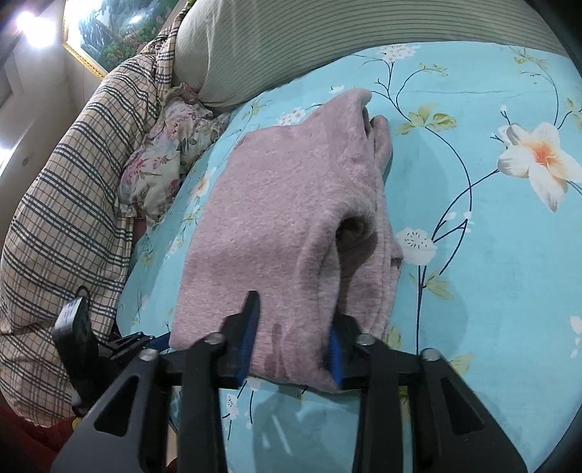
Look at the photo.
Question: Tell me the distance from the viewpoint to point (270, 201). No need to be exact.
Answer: Roughly 19 centimetres from the viewpoint.

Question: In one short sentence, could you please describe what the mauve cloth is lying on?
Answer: The mauve cloth is lying on a light blue sheet with a flower pattern.

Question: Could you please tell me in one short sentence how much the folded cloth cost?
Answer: I can't tell the cloth's price from the photo.

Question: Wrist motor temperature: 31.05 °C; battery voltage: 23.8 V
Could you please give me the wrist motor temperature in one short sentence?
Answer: The wrist motor temperature is 31.05 °C.

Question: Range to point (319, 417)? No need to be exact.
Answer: 12 centimetres, roughly.

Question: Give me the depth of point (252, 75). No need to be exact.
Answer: It's about 44 centimetres away.

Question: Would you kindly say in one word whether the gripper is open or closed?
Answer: Open

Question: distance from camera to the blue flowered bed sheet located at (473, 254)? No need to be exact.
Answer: 12 centimetres.

